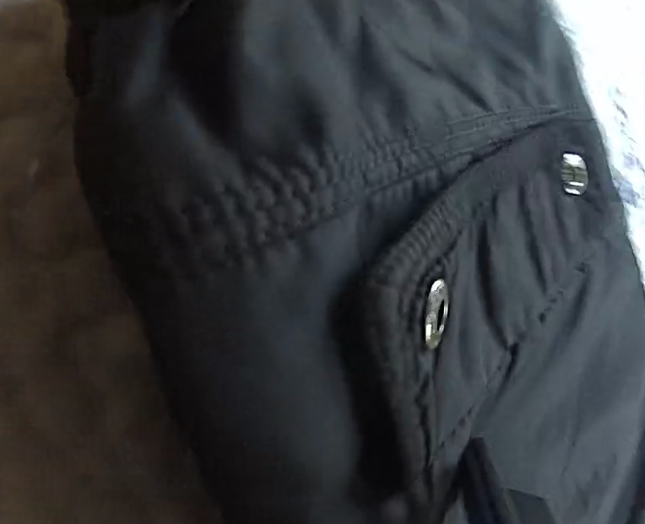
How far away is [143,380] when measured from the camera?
122mm

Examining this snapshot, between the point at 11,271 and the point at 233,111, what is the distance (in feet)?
0.214

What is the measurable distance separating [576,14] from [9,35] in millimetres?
449

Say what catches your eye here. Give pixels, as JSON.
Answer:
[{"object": "black pants", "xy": [357, 219]}]

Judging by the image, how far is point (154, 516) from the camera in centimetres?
11.7

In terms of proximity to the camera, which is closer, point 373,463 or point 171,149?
point 171,149

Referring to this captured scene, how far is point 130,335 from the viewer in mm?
122

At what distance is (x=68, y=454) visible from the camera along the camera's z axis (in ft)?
0.349

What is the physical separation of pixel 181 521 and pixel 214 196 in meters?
0.090

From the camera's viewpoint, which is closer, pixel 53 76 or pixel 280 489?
pixel 280 489

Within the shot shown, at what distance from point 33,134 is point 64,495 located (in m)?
0.086

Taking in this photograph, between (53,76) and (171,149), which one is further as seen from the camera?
(53,76)

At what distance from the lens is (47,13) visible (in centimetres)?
11.2

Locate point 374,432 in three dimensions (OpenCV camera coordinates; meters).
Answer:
(0.010, 0.033, 0.098)

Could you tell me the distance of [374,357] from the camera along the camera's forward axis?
96 mm

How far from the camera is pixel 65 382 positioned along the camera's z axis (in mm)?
109

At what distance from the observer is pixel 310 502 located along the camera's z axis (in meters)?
0.089

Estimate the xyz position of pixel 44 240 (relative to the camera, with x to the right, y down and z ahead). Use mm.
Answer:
(-66, -6, 110)
